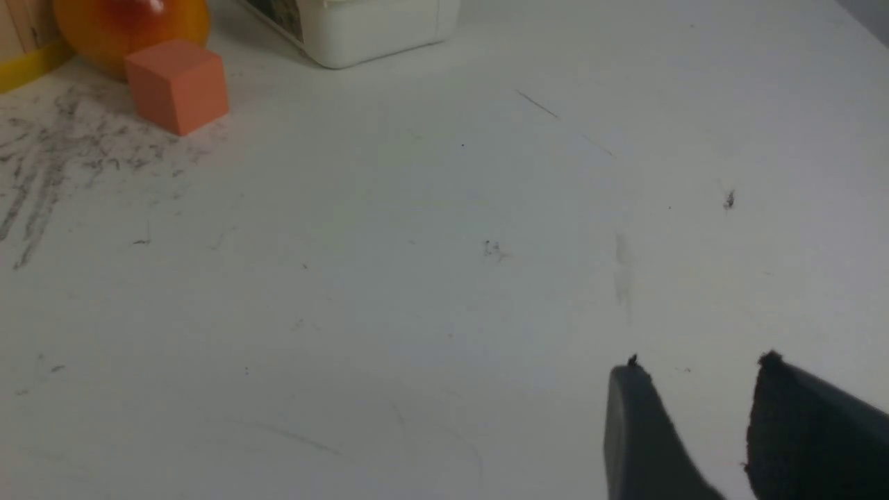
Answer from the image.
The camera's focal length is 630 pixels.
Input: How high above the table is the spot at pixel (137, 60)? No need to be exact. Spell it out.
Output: Four centimetres
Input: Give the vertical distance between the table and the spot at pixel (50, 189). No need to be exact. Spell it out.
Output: Zero centimetres
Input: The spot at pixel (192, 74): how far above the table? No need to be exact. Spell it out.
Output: Four centimetres
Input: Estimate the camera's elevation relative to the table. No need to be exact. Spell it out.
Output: Twenty-one centimetres
